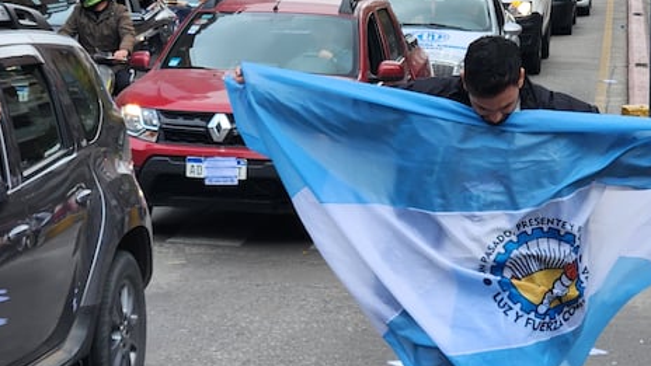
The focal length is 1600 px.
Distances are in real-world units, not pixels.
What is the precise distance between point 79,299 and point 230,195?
4.83m

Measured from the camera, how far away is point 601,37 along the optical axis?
94.8ft

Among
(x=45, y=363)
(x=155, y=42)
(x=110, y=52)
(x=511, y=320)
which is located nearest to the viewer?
(x=511, y=320)

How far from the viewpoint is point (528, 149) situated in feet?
16.9

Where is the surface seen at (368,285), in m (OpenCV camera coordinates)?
(0.14, 0.33, 5.25)

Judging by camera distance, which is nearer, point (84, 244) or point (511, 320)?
point (511, 320)

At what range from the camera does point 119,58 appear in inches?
581

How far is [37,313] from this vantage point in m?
6.09

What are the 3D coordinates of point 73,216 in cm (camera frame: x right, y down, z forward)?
(-101, 13, 647)

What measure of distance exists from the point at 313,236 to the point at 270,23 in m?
7.64

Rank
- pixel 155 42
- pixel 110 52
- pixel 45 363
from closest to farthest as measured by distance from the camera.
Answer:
pixel 45 363 → pixel 110 52 → pixel 155 42

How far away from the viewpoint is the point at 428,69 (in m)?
14.7

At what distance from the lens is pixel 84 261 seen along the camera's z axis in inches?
258

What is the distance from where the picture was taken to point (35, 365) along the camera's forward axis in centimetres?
613

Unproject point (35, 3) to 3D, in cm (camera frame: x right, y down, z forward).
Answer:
(-355, -220, 1979)

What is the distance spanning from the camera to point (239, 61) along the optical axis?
1244 cm

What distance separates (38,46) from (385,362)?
2.48 m

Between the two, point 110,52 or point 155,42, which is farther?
point 155,42

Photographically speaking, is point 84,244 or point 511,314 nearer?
point 511,314

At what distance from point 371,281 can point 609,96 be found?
16394 millimetres

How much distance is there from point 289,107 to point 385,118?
1.26 feet

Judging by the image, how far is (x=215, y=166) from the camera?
11236 millimetres

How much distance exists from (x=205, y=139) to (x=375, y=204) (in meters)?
6.27
